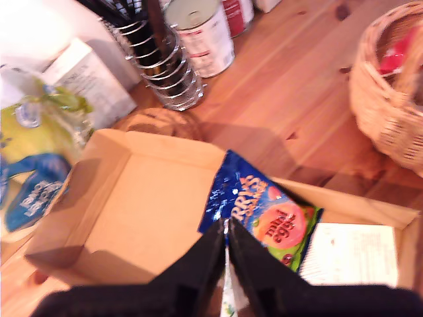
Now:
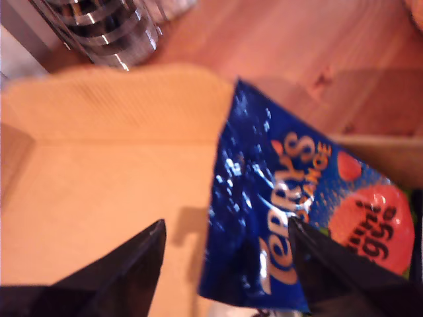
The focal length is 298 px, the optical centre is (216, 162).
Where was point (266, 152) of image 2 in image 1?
[236, 183]
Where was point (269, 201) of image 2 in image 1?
[234, 203]
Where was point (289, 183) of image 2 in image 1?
[245, 196]
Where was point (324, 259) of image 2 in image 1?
on the gripper
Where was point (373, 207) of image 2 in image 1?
[284, 213]
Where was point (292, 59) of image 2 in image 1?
[279, 119]
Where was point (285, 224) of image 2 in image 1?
[240, 214]
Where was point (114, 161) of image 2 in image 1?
[170, 170]
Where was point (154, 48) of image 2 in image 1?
[199, 98]
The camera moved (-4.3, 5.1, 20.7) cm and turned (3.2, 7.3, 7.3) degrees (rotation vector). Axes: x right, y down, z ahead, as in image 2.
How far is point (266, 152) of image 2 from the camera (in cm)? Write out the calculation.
In image 1: (236, 183)
Lens distortion: small
With the camera's turn undone = (236, 183) rotated by (-3.2, -7.3, -7.3) degrees = (202, 199)
Disparity in x = 202 - 266 = -64 px
Pixels from centre = 202 - 216 = -14 px
Depth = (focal length · move right - pixels from centre · move ahead) / disparity = (298 · (-4.3) - (-14) · 20.7) / (-64) = (-1281.4 - (-289.8)) / (-64) = -991.6 / (-64) = 15.5 cm
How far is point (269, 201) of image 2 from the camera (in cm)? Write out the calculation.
In image 1: (234, 203)
Lens distortion: small
With the camera's turn undone = (234, 203) rotated by (-3.2, -7.3, -7.3) degrees = (202, 220)
Disparity in x = 202 - 269 = -67 px
Pixels from centre = 202 - 216 = -14 px
Depth = (focal length · move right - pixels from centre · move ahead) / disparity = (298 · (-4.3) - (-14) · 20.7) / (-67) = (-1281.4 - (-289.8)) / (-67) = -991.6 / (-67) = 14.8 cm
